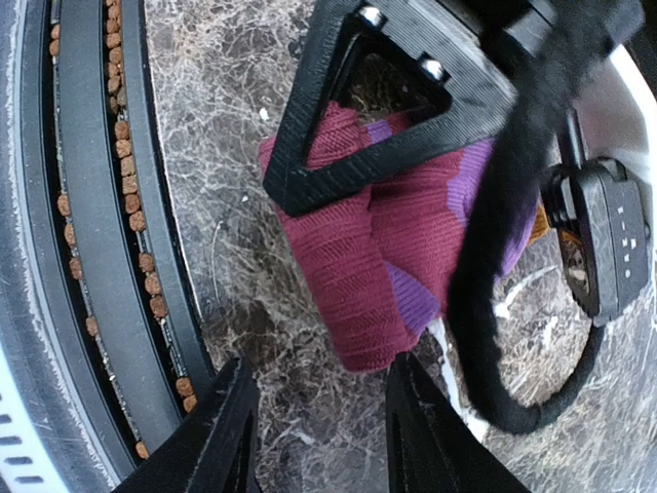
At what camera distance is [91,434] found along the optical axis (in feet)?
0.36

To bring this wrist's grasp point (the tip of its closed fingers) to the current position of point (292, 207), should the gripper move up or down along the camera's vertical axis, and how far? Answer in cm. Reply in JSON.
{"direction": "up", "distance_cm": 4.2}

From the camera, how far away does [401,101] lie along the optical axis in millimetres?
141

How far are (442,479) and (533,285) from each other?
6.02 inches

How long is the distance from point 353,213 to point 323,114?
0.03 m

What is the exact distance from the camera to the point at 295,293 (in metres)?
0.13

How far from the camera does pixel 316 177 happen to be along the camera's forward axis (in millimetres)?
102

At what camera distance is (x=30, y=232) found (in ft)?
0.34

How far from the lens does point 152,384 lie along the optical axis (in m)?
0.12

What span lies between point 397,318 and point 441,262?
0.04 meters

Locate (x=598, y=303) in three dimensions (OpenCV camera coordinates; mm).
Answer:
(87, 17, 85)

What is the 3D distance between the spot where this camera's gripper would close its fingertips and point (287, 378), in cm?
5.7

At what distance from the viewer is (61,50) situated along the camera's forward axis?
0.11 metres

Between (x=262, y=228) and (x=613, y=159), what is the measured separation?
0.410 ft

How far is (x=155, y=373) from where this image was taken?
0.12 meters

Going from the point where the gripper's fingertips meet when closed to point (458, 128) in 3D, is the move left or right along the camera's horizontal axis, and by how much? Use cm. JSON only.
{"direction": "right", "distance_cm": 3.3}

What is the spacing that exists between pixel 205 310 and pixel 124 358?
0.04 meters

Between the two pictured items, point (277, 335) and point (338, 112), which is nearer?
point (338, 112)

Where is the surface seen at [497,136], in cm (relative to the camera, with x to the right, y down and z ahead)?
(4.3, -2.7, 7.5)

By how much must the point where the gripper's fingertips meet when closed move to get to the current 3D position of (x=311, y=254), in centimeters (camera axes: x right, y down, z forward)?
(-0.3, -2.8, 3.2)

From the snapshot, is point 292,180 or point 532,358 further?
point 532,358

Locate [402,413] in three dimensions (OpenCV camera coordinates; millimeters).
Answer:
(18, 35, 67)

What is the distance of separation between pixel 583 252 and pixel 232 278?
0.398 feet

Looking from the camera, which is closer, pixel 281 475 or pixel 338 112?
pixel 338 112

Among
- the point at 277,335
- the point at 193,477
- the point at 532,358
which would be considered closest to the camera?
the point at 193,477

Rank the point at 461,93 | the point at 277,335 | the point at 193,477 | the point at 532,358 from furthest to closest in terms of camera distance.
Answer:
the point at 532,358, the point at 277,335, the point at 461,93, the point at 193,477

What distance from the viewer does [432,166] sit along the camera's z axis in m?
0.12
